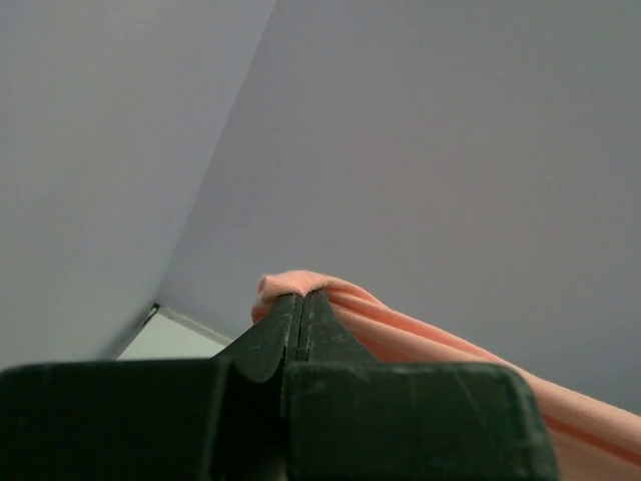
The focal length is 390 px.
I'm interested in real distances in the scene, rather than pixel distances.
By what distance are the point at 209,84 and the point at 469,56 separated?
45.9 centimetres

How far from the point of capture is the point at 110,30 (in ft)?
1.10

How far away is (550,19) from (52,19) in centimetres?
73.7

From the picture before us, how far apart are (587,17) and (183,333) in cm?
101.8

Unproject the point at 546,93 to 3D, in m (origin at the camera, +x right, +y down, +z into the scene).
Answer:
(0.407, -0.278, 0.708)

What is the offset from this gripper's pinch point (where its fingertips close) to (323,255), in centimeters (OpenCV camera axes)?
(0.5, 0.3, 73.2)

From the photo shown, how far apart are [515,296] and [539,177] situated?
0.879 feet

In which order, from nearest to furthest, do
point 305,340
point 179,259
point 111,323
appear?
point 305,340
point 111,323
point 179,259

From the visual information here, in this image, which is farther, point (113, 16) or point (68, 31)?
point (113, 16)

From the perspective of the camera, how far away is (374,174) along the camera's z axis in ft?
2.62

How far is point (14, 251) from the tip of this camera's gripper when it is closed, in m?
0.35

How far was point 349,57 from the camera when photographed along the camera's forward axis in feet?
2.37

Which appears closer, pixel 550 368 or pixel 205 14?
pixel 205 14

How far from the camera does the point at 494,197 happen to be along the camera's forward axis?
791 mm

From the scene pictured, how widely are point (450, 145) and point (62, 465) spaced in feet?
2.65

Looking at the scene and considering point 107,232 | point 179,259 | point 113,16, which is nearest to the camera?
point 113,16

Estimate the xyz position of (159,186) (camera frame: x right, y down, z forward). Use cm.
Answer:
(-26.2, -9.5, 62.5)

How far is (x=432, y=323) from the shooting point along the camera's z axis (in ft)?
3.03

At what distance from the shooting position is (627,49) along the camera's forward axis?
0.67m

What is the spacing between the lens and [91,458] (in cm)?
3.0

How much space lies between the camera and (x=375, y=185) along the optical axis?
80.8 cm

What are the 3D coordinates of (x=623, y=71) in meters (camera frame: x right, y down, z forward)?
(0.528, -0.307, 0.682)

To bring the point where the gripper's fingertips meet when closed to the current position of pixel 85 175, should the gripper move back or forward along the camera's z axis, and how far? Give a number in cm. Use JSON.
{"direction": "forward", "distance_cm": 26.1}

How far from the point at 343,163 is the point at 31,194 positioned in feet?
1.82

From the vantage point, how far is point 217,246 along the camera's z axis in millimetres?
898

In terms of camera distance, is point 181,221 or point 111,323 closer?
point 111,323

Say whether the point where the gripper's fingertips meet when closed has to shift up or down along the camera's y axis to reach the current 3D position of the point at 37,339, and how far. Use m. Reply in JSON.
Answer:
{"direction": "down", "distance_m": 0.102}
